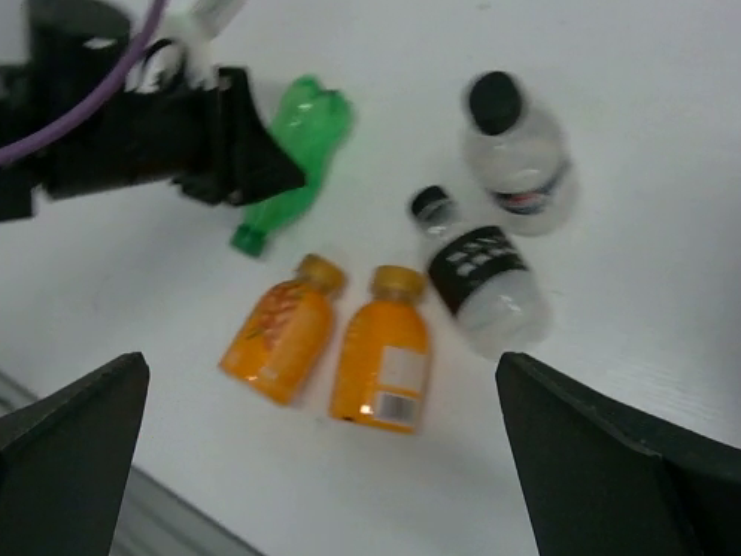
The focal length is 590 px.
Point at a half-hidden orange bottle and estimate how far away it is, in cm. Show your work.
Pixel: (276, 349)
Edge pixels: (253, 387), (328, 261)
Span in the image = sqrt((328 - 253)**2 + (387 - 261)**2) = 147 px
Actual span ~ 11.3 cm
Distance from the camera = focal length * actual span / span in the image = 590 * 11.3 / 147 = 45.4 cm
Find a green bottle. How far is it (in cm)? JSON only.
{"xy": [312, 122], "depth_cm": 48.7}
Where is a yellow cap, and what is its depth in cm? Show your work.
Pixel: (315, 267)
Edge pixels: (301, 261), (341, 284)
Span in the image = sqrt((341 - 301)**2 + (284 - 261)**2) = 46 px
Actual span ~ 3.7 cm
Distance from the camera = focal length * actual span / span in the image = 590 * 3.7 / 46 = 47.5 cm
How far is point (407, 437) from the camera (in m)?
0.436
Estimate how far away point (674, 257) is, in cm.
38.2
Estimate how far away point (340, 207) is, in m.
0.511
